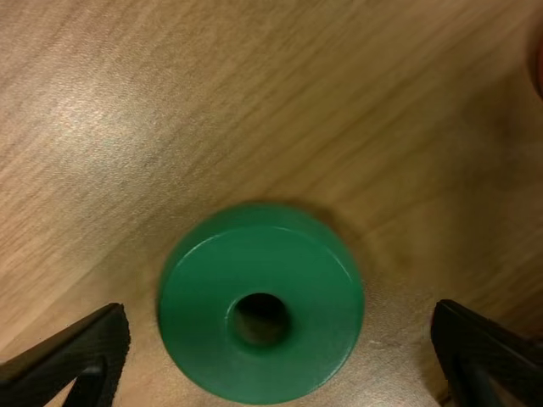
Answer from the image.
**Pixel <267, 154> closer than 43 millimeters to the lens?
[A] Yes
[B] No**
[B]

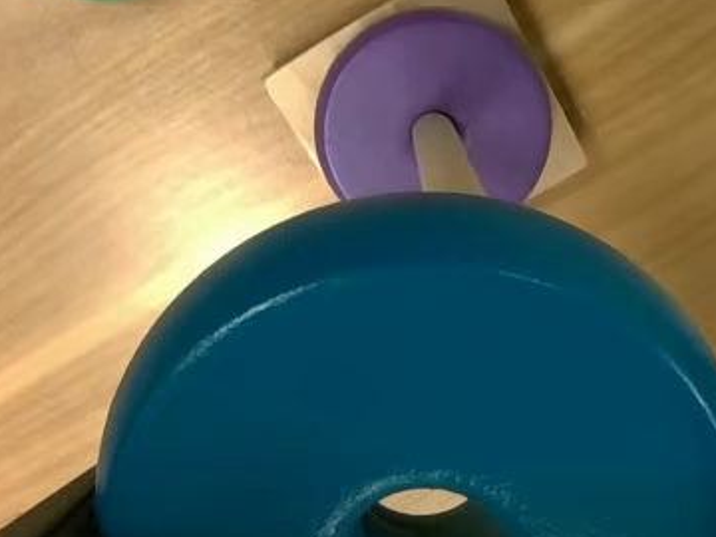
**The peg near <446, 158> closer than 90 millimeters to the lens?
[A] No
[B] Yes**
[A]

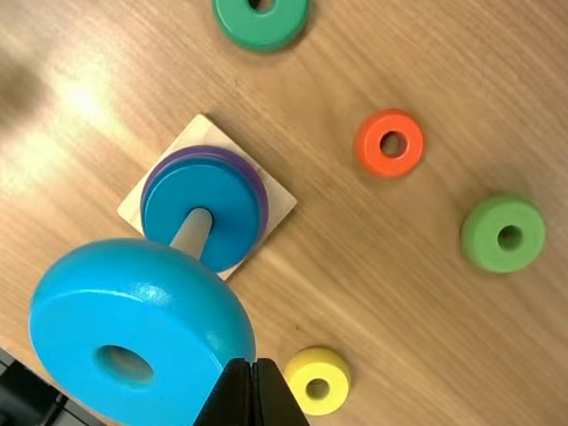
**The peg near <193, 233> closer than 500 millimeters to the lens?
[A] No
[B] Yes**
[B]

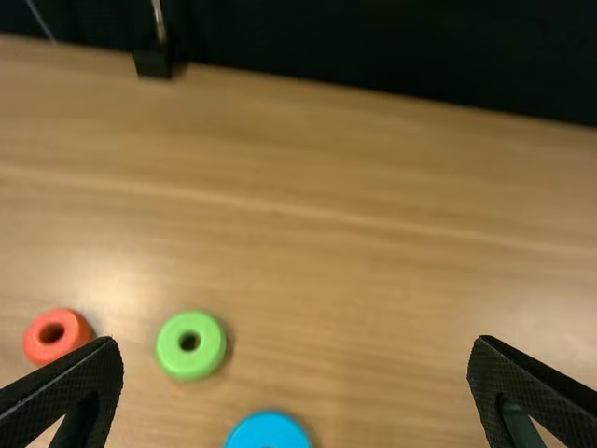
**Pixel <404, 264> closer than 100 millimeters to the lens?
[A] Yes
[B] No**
[B]

